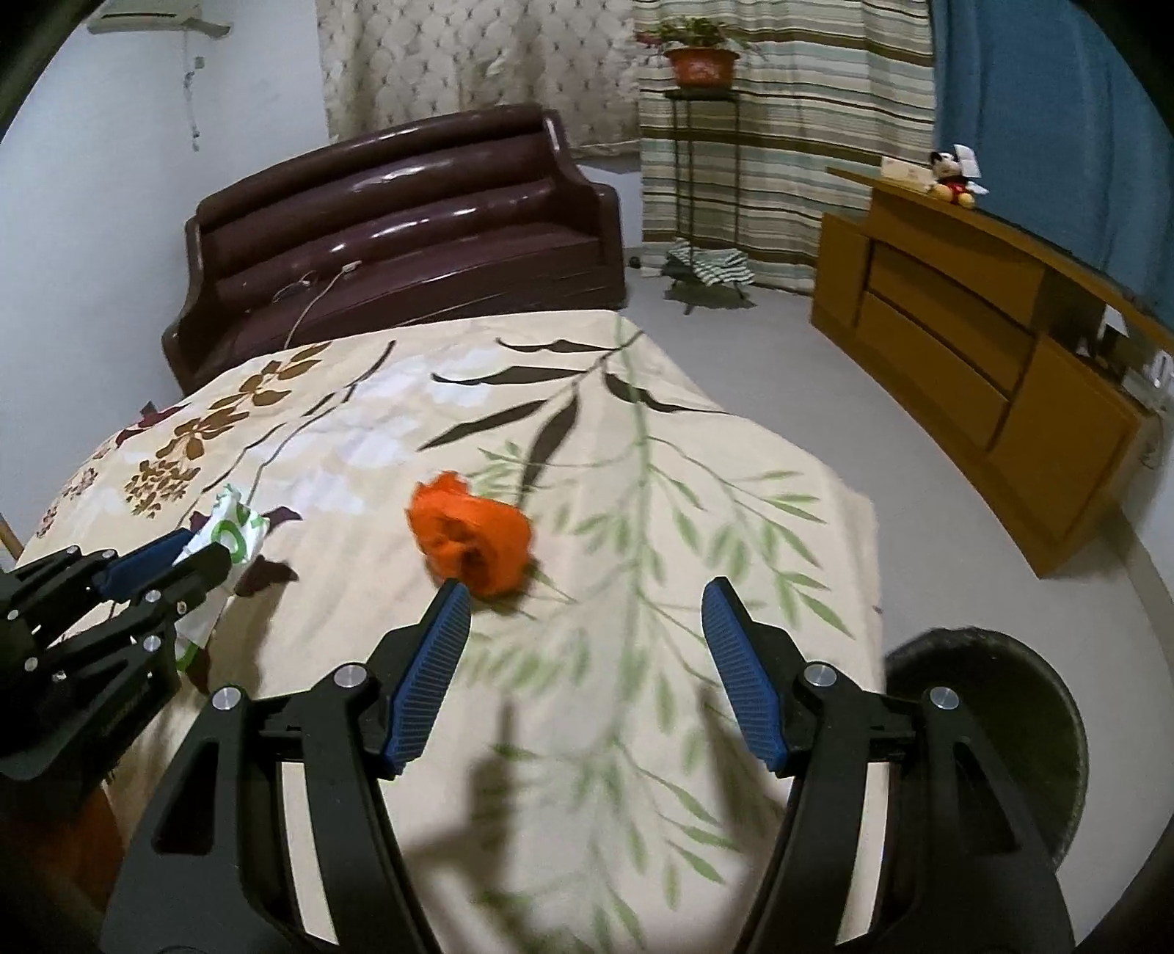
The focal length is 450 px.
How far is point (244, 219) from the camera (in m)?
1.378
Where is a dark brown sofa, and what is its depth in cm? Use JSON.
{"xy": [404, 221], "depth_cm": 166.2}
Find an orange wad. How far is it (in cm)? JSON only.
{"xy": [474, 540], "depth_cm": 16.1}
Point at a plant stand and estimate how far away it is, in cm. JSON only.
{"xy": [702, 95], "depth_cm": 126.1}
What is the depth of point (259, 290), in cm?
148.2
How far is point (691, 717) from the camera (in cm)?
13.4
